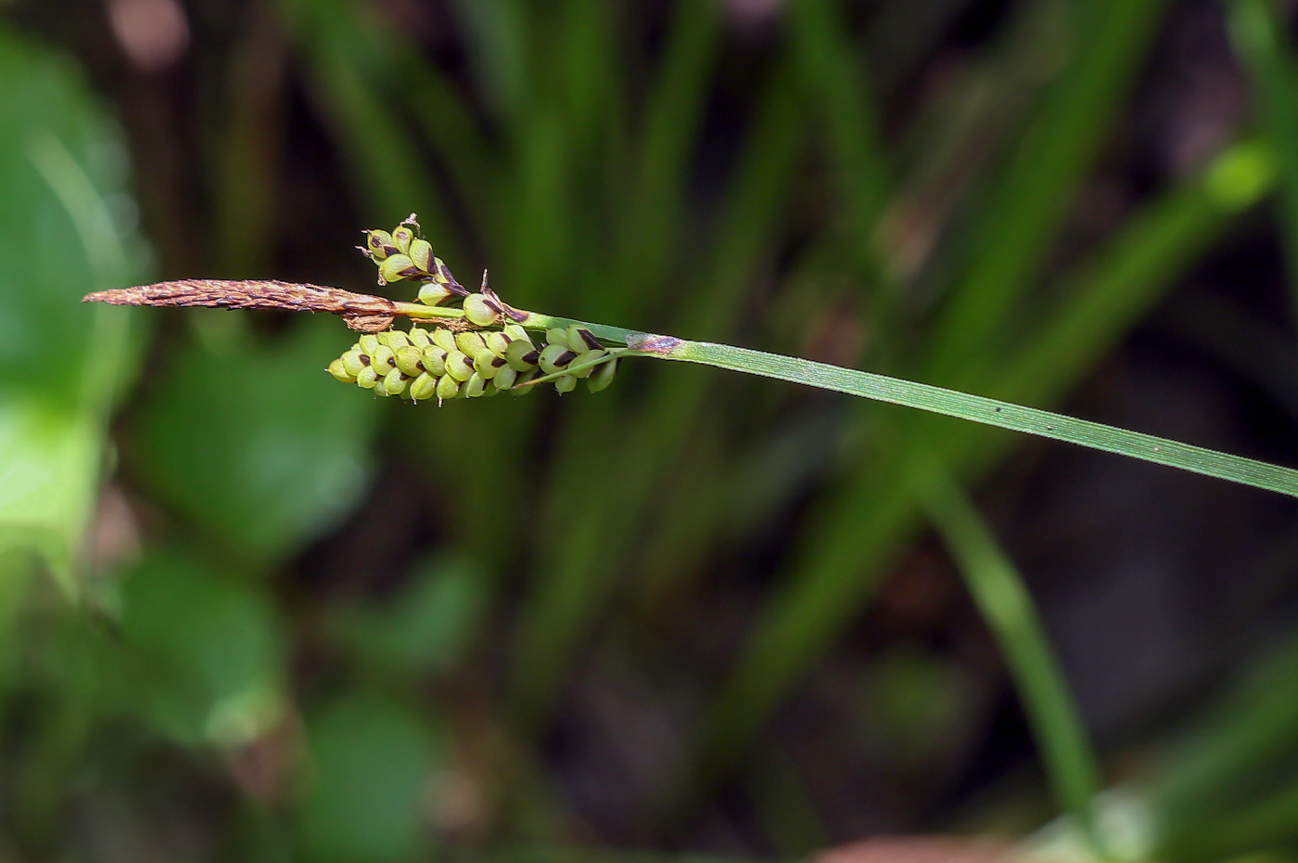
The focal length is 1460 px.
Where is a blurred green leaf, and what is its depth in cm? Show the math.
Position in the image: (257, 437)
Opposite edges: (135, 453), (376, 424)
Apparent span = √((376 - 135)² + (453 - 424)²) = 243 px
Physical span ≈ 2.9 cm
Depth = focal length × physical span / apparent span = 1460 × 2.9 / 243 = 17.4 cm
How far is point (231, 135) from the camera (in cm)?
21.1
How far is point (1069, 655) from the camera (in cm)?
23.7
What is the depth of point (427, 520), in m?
0.233
